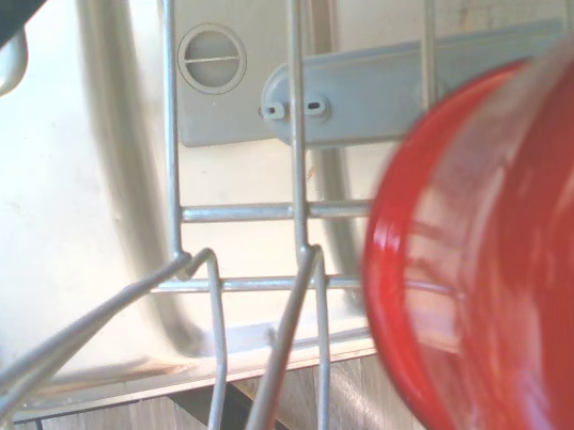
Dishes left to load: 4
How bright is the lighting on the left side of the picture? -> The left side is very bright and looks washed out.
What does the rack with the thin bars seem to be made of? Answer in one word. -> Metal
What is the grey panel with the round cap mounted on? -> The grey panel is on the inner side of the open, pale door behind the wire rack.
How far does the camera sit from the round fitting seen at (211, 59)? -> The round fitting seen at (211, 59) sits about 36.5 centimetres away.
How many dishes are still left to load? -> 4 dishes
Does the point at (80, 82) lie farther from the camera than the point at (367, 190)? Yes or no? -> no
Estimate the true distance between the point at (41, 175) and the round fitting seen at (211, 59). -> Estimated: 11.9 centimetres.
